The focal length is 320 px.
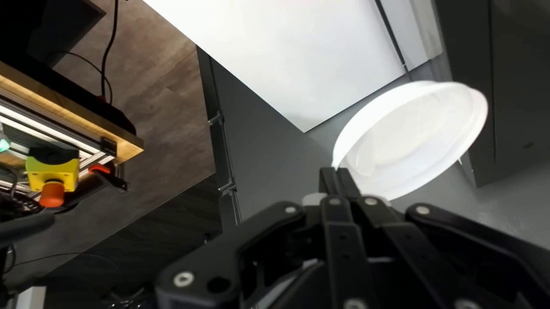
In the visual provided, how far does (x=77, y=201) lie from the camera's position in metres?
0.79

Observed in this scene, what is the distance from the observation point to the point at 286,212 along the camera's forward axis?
118 millimetres

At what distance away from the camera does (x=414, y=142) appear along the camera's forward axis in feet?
0.66

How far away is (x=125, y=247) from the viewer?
3338 millimetres

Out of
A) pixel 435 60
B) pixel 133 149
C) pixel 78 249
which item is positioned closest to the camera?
pixel 435 60

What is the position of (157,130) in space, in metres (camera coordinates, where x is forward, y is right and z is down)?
(2.045, -0.779, -0.166)

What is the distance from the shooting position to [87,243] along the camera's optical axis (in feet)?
10.21

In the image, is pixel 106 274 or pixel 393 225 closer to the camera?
pixel 393 225

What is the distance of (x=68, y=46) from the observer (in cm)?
139.9

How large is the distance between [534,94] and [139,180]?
2.56m

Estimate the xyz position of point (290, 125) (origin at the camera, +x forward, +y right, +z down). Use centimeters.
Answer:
(85.4, 3.5, -8.3)

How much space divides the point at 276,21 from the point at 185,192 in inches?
96.51

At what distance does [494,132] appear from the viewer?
33.6 cm

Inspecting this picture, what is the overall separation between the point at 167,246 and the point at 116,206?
1.15 meters

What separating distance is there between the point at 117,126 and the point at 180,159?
1688 millimetres

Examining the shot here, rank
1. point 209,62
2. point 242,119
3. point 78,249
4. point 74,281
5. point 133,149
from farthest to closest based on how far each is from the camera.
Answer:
1. point 74,281
2. point 78,249
3. point 209,62
4. point 242,119
5. point 133,149

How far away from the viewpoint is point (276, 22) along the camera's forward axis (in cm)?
51.9

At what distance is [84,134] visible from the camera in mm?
641

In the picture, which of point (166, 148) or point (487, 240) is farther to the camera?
point (166, 148)

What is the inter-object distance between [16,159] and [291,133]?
59.3 cm

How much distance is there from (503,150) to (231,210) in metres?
0.66

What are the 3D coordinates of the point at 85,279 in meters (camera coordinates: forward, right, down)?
(3.760, -2.281, 1.468)

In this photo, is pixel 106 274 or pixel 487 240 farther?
pixel 106 274
